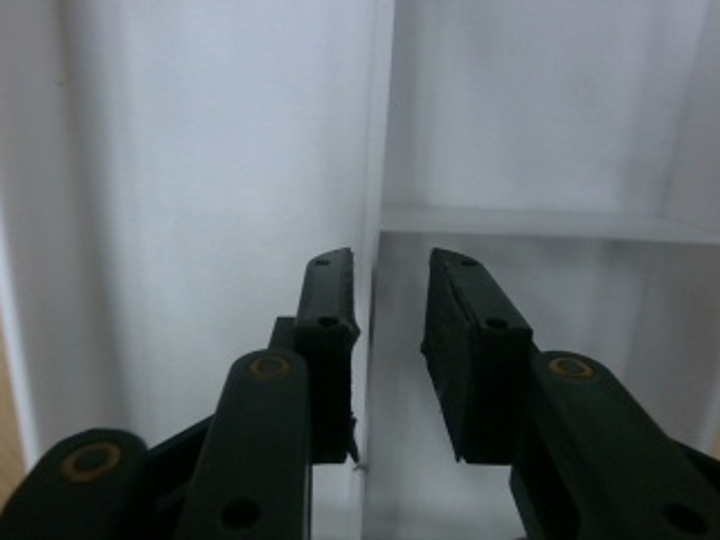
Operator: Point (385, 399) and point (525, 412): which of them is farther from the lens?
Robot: point (385, 399)
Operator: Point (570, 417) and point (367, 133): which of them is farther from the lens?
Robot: point (367, 133)
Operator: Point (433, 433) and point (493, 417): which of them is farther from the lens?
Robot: point (433, 433)
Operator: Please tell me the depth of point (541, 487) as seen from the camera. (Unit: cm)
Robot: 7.0
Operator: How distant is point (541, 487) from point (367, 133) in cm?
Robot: 8.6
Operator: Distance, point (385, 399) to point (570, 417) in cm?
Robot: 7.9
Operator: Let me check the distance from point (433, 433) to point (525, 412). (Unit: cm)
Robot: 7.6
